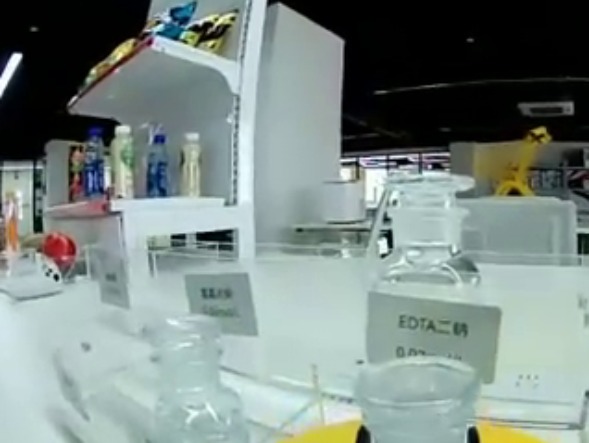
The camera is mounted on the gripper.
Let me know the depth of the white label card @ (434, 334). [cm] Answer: The white label card @ (434, 334) sits about 12.5 cm away.
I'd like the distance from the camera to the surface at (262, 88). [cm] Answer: 289.9 cm from the camera.
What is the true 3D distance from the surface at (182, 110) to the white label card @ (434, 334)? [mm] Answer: The distance is about 1163 mm.
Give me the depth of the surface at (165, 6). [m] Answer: Around 1.359 m.
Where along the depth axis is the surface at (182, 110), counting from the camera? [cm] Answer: About 114.7 cm from the camera.
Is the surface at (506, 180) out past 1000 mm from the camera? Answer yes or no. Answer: Yes
